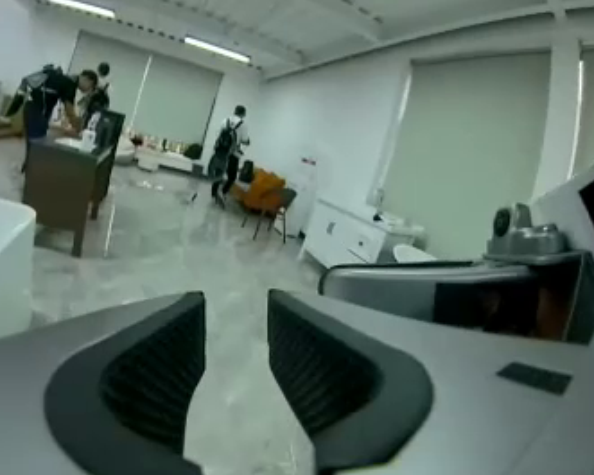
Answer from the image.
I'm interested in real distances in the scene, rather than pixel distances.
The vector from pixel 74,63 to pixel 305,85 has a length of 4.24 metres.
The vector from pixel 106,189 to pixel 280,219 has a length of 2.38 metres.
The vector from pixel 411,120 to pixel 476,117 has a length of 0.72 metres.
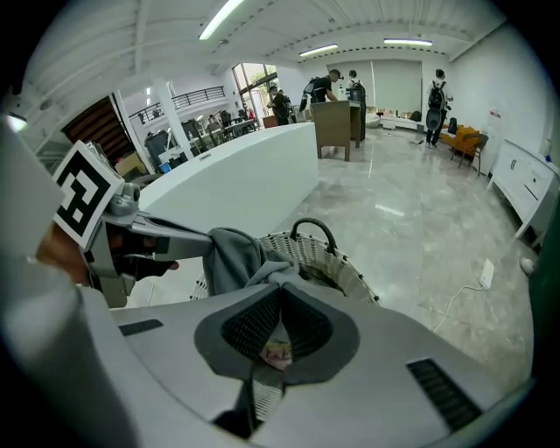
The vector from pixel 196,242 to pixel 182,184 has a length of 0.39 metres.
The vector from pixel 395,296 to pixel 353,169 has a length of 1.34 metres.
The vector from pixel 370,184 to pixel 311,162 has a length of 0.62 metres.
